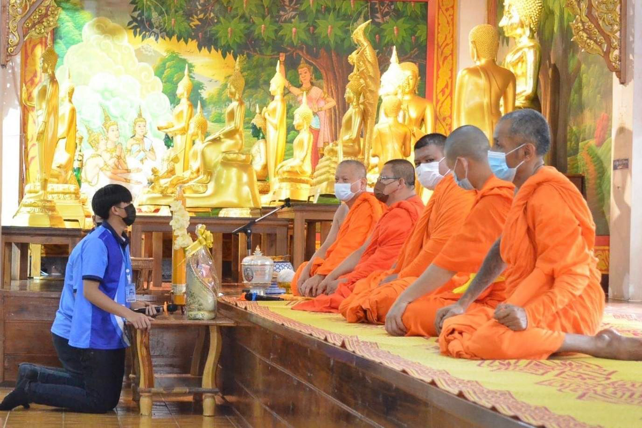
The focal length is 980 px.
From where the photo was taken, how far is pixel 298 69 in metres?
12.1

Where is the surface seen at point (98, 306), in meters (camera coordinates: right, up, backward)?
(-1.06, -0.44, -4.66)

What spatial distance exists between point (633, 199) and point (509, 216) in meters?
4.77

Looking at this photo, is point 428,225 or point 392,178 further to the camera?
point 392,178

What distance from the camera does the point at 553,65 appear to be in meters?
9.94

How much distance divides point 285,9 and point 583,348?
9571 mm

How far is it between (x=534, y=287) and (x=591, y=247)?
247 millimetres

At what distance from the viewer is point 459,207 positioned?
13.2 ft

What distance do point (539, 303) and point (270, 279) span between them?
3272mm

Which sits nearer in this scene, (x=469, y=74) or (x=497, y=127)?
(x=497, y=127)

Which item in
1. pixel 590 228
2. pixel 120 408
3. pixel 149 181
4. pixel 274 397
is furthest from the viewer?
pixel 149 181

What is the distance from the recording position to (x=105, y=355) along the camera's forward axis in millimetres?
4680

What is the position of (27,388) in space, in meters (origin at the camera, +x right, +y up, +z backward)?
(-1.40, -0.83, -4.67)

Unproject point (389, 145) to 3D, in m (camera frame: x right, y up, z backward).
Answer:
(0.67, 0.67, -9.60)

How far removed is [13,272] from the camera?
8.07 meters

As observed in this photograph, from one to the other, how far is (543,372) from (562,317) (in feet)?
1.32

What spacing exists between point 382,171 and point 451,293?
1297 mm

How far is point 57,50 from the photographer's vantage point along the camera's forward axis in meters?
11.7

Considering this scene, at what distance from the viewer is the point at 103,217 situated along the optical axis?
4781 millimetres

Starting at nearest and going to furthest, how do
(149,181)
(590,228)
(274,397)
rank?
(590,228), (274,397), (149,181)

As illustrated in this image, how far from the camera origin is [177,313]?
525 centimetres

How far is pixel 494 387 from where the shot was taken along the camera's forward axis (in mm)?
2436
